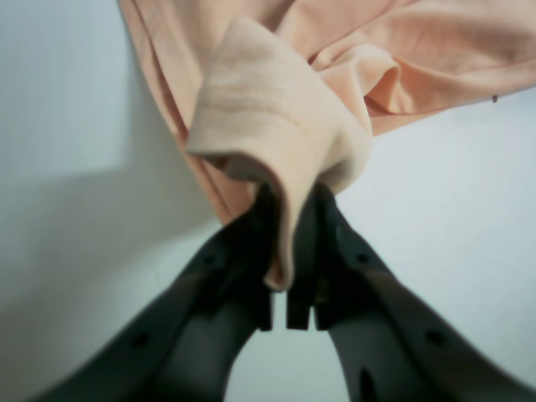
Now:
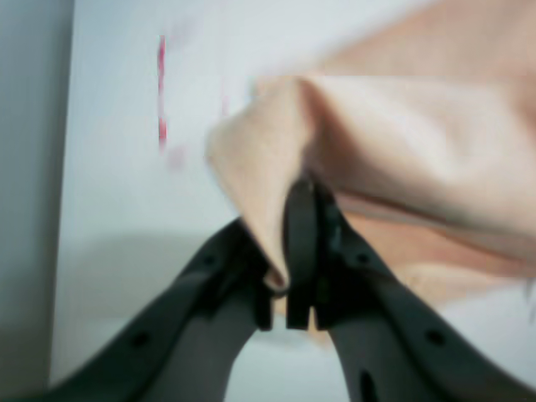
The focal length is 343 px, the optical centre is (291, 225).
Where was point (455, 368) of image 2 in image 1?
on the gripper
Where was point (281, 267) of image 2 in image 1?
moved
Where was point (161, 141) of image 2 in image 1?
out of view
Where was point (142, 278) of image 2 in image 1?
[60, 107]
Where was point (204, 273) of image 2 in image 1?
on the gripper
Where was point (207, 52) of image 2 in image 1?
out of view
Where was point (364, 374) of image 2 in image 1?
on the gripper
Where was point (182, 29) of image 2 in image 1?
out of view
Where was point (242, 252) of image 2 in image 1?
on the gripper
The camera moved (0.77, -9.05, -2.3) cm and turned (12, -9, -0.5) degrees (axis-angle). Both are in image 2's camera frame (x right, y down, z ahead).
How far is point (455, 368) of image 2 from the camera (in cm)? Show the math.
Match in image 1: it moves with the camera, so can't triangulate
Estimated depth ≈ 5.6 cm
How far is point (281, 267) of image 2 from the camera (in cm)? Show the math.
Match in image 1: it moved, so can't triangulate
Estimated depth ≈ 9.3 cm
